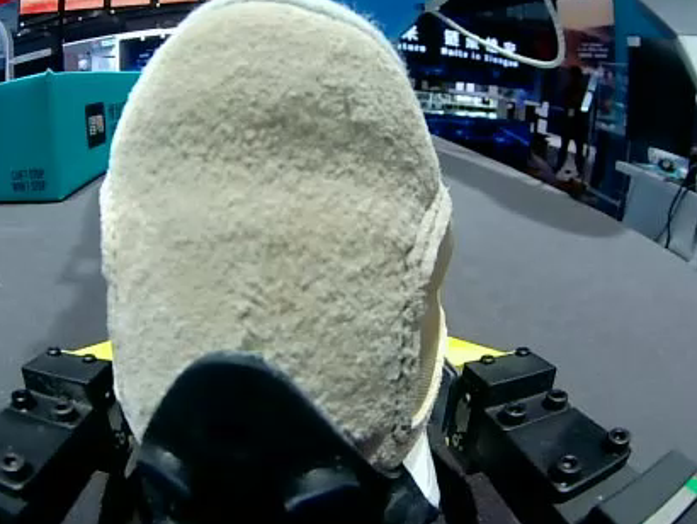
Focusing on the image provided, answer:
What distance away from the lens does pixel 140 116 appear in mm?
47

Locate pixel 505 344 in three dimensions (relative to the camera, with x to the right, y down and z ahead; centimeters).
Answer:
(7.7, 4.2, 16.2)

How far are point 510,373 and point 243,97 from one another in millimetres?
76

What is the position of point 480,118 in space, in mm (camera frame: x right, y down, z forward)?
(1097, -1112, 2611)

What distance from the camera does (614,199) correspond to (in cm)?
199.3

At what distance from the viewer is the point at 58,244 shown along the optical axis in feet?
0.695

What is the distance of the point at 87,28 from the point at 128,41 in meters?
0.727

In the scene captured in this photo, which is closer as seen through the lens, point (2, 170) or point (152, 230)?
point (152, 230)

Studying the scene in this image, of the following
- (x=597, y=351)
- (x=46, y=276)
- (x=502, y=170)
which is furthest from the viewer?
(x=502, y=170)

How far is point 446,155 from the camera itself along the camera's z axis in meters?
0.571

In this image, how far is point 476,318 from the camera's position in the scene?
18.1 cm

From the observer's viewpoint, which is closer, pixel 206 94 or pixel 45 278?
pixel 206 94

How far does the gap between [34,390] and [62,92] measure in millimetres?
367

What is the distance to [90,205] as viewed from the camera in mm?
290

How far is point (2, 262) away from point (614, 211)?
8.661ft

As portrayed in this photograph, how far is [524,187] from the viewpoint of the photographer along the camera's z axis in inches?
16.55

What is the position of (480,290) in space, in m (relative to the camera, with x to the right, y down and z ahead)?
(0.079, 0.019, 0.206)

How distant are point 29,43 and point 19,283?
6119 mm

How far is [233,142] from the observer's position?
0.050 meters

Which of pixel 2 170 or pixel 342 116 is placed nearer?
pixel 342 116

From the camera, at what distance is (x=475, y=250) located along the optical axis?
25.3 centimetres

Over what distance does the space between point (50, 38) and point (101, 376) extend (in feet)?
19.929

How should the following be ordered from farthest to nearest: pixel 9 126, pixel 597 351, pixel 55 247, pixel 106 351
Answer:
pixel 9 126, pixel 55 247, pixel 597 351, pixel 106 351
